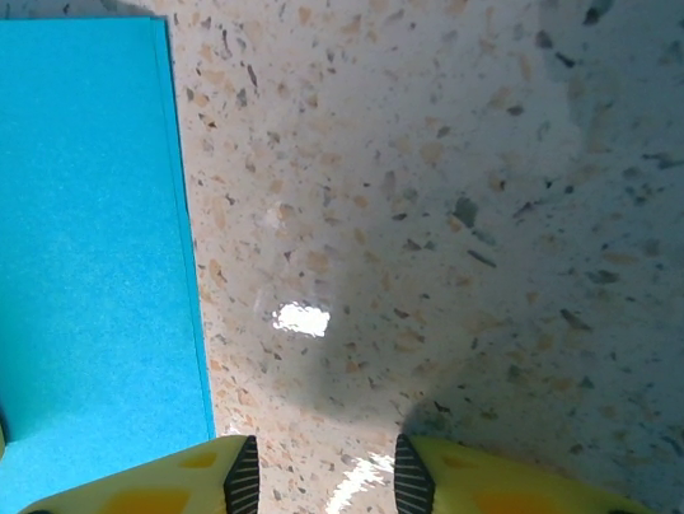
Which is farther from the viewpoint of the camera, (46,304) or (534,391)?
(46,304)

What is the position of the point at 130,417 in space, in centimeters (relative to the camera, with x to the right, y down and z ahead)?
(-5.4, 4.1, 12.2)

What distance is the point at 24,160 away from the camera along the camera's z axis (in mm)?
104

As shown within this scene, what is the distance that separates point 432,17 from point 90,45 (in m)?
0.06

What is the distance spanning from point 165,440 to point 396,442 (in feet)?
0.21

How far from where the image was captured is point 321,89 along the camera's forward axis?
75 mm

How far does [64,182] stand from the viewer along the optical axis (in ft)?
0.34

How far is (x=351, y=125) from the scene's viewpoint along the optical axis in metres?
0.07

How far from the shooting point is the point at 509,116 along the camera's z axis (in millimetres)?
64

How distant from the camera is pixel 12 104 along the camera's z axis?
0.10 meters

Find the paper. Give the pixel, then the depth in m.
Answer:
(52, 219), 0.107 m

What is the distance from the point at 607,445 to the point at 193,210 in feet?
0.26

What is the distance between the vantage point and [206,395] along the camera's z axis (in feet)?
0.37

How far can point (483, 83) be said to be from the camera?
0.06m

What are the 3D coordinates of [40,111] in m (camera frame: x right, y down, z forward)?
(-0.061, -0.030, 0.099)

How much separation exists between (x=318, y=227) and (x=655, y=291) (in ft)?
0.16

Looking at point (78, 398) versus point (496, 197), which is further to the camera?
point (78, 398)

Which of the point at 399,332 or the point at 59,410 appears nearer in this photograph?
the point at 399,332
